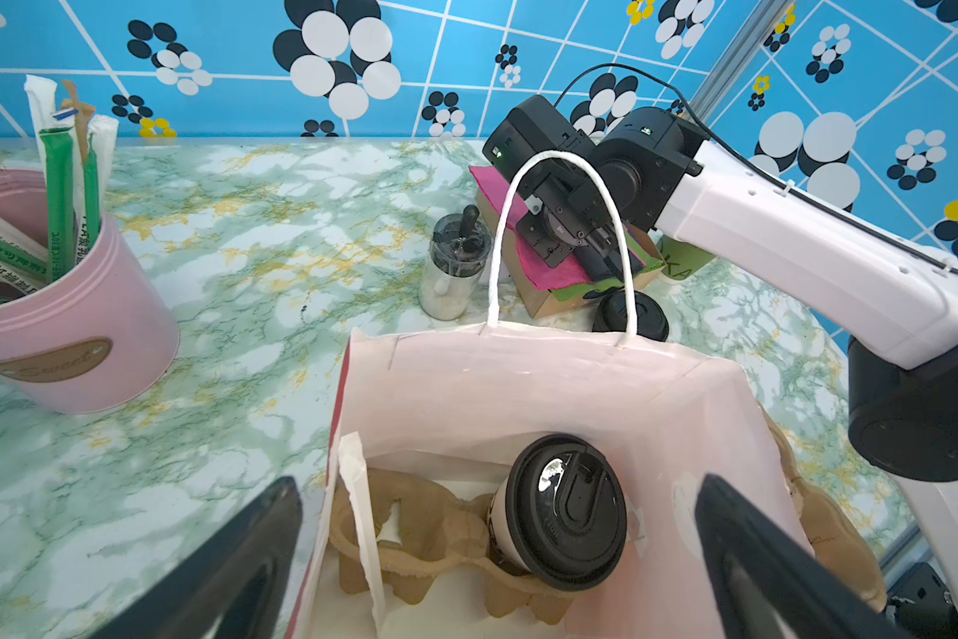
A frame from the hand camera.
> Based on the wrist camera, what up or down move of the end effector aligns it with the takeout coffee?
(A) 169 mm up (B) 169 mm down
(B)
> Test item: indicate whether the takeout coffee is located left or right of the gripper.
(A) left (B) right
(B)
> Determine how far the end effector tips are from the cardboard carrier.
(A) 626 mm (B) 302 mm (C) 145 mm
(B)
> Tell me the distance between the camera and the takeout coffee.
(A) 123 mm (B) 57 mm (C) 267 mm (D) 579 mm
(C)
